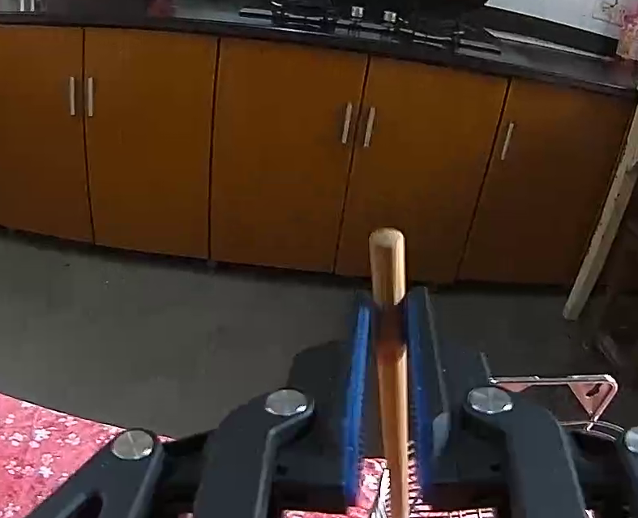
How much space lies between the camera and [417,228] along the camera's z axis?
56.09 inches

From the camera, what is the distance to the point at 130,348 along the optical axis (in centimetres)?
122.5

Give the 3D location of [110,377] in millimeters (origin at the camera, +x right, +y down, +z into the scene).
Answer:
(-513, 301, 1134)

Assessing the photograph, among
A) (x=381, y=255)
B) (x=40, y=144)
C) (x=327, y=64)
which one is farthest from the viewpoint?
(x=40, y=144)

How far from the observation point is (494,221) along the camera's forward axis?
141.0 cm

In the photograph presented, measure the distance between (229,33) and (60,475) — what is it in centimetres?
106.7

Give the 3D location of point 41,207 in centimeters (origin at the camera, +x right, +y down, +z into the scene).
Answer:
(-87.7, -12.4, 139.9)

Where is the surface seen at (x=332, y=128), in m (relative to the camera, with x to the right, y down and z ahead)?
(0.033, -0.332, 1.249)

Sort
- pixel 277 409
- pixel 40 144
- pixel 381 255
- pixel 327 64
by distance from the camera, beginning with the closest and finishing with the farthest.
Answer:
pixel 277 409 → pixel 381 255 → pixel 327 64 → pixel 40 144

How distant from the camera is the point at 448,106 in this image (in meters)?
1.207

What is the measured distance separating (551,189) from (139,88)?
3.888 ft

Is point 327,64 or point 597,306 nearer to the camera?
point 327,64

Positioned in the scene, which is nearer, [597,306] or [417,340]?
[417,340]

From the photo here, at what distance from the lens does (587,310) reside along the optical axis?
4.849ft

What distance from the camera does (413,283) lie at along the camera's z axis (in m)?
1.542

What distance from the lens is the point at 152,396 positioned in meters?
1.113

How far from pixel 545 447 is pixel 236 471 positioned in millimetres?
45

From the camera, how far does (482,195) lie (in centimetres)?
135.8

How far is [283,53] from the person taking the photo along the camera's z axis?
113.7cm

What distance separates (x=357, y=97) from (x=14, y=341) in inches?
43.70

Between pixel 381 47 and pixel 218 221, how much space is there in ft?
2.168

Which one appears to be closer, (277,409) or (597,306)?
(277,409)

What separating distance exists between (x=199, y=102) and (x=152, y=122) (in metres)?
0.147
